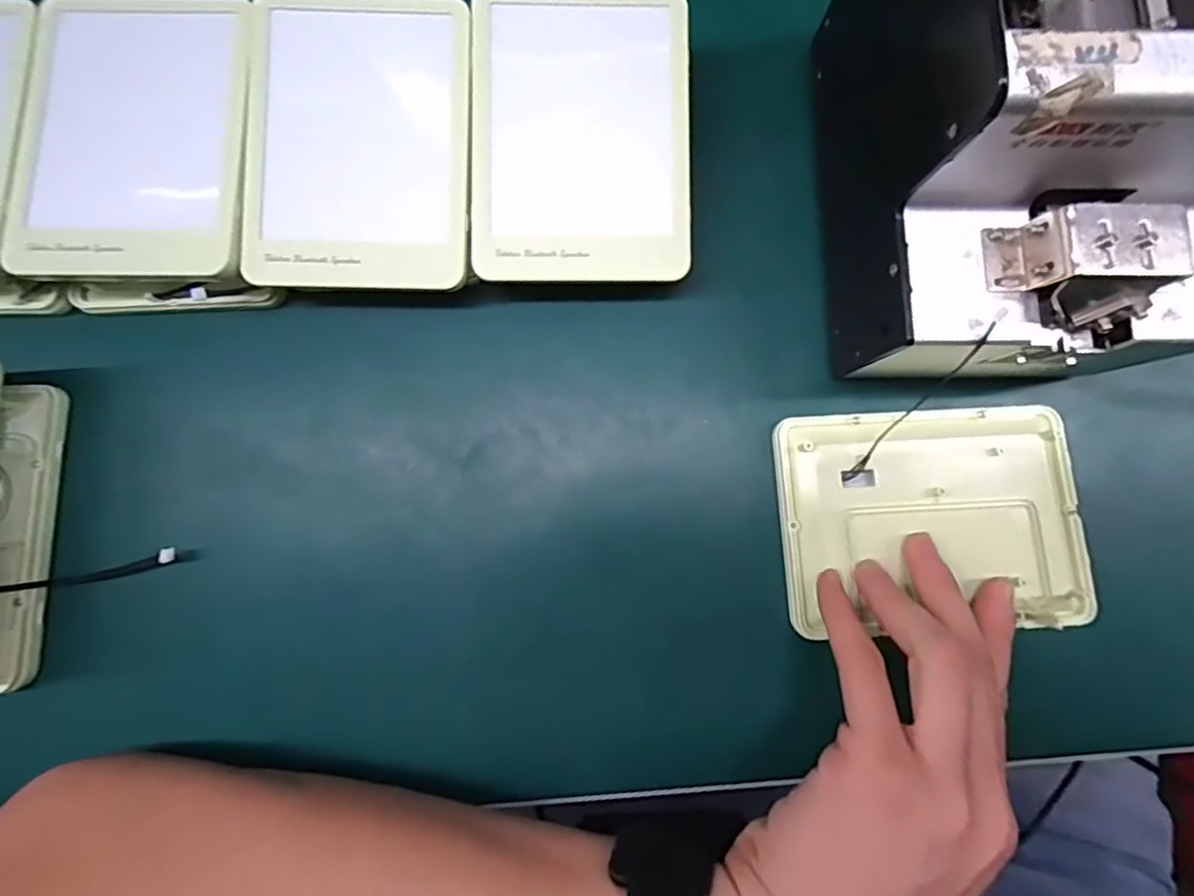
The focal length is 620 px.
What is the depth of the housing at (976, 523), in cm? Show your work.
Endpoints: (779, 523), (1082, 523)
Physical size ≈ 13.9 cm
Size in pixels = 1082 - 779 = 303 px
Distance from the camera = focal length · physical size / size in pixels = 620 · 13.9 / 303 = 28.4 cm
